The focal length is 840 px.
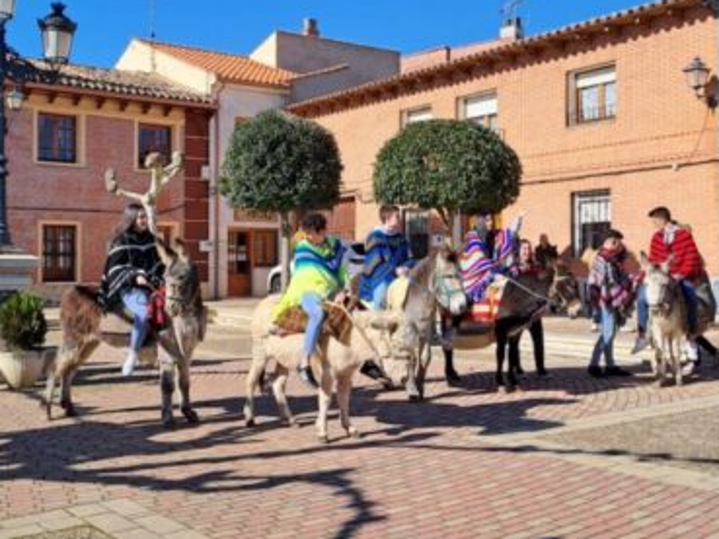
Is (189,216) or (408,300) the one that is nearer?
(408,300)

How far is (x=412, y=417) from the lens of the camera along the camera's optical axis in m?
8.32

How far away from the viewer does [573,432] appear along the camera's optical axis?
292 inches

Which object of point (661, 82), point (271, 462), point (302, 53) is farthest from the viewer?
point (302, 53)

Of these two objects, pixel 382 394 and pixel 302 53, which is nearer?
pixel 382 394

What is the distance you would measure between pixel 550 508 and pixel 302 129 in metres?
16.9

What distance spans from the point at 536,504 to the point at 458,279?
11.5 feet

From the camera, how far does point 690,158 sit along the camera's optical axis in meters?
17.1

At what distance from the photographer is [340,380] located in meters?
7.22

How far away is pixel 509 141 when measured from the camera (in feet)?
69.3

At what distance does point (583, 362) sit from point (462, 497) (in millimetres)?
7670

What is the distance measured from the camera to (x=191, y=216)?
28.1 m

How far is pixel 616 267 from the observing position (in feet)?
35.3

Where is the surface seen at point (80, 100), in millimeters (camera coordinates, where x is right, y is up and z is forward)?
(-8613, 5239, 25605)

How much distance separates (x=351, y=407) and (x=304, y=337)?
1864mm

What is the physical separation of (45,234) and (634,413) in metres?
21.0

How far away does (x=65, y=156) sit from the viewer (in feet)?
84.2

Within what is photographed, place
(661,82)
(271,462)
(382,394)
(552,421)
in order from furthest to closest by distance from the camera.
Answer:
(661,82)
(382,394)
(552,421)
(271,462)

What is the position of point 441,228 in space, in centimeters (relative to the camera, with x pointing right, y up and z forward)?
(219, 110, 2244)

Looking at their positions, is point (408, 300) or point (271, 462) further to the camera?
point (408, 300)

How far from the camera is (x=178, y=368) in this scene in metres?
7.92

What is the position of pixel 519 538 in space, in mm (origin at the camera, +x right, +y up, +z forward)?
(883, -1487, 4694)

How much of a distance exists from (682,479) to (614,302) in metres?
4.89
